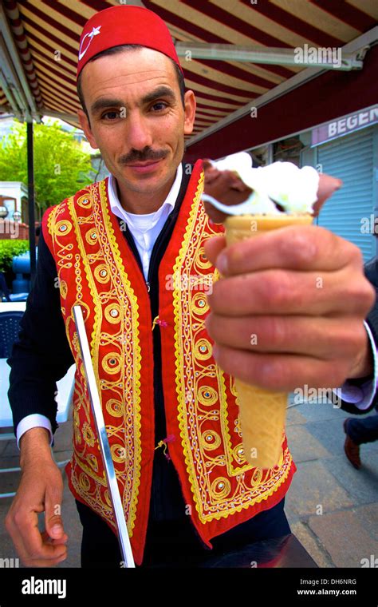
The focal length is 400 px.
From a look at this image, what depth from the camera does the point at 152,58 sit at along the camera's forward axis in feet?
4.22

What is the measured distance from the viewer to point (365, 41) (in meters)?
3.55

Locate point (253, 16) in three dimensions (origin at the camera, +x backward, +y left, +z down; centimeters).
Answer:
(-357, -58, -257)

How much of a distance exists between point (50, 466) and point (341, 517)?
2.35 metres

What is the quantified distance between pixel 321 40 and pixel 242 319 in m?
4.15

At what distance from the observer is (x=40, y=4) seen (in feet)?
12.7

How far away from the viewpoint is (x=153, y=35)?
1.33 metres

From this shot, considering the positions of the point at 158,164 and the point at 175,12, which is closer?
the point at 158,164

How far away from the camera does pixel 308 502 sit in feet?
9.65

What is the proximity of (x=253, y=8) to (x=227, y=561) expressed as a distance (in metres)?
4.01

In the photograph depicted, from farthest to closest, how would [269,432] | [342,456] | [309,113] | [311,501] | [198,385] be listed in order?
[309,113] → [342,456] → [311,501] → [198,385] → [269,432]

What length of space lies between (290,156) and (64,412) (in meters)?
6.37

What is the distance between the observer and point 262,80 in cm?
476

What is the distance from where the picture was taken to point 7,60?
415 cm

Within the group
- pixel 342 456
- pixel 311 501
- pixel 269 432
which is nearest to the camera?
pixel 269 432

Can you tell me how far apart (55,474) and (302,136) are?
22.0 feet

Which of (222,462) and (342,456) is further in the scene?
(342,456)

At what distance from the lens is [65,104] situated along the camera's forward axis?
620 centimetres

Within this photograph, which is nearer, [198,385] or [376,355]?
[376,355]

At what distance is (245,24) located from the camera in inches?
146

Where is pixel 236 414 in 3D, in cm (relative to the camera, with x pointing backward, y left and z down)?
(-130, -15, 36)

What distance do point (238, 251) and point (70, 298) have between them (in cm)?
91

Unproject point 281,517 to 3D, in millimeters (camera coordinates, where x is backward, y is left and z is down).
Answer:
(-1420, -328, 761)
